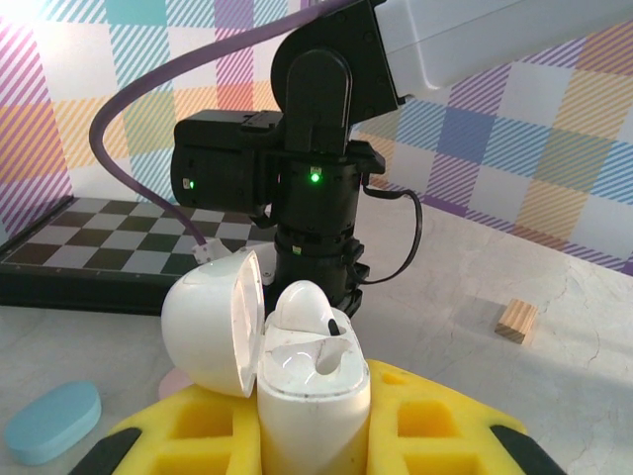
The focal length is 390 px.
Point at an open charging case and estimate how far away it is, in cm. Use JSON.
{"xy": [312, 391], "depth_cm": 6.0}
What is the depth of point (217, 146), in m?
0.248
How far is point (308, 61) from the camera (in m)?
0.196
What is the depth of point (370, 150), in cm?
25.3
